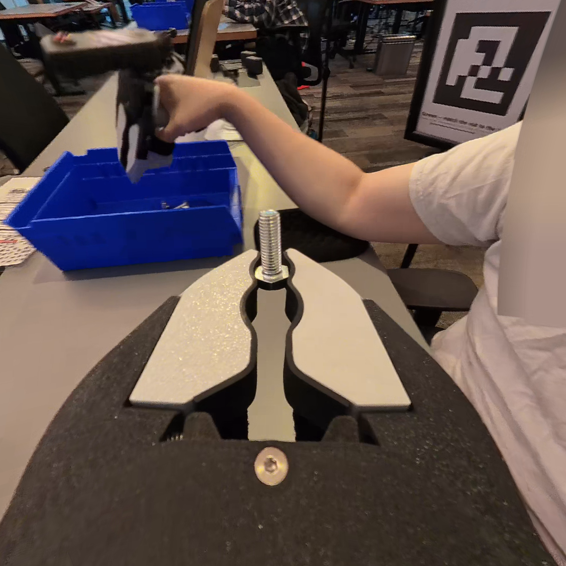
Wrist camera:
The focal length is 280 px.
[request] The spot at [414, 93] and the spot at [43, 64]: which of them is farther from the lens?
[reply] The spot at [43, 64].
[request] The spot at [64, 102] and the spot at [176, 39]: which of them is farther from the lens?
[reply] The spot at [64, 102].
[request] Estimate depth: the spot at [34, 270]. Give it in m.
[reply] Approximately 0.421 m.
[request] how far away is the spot at [121, 309] from the camera in this shot
Give it in m.
[reply] Approximately 0.375 m.
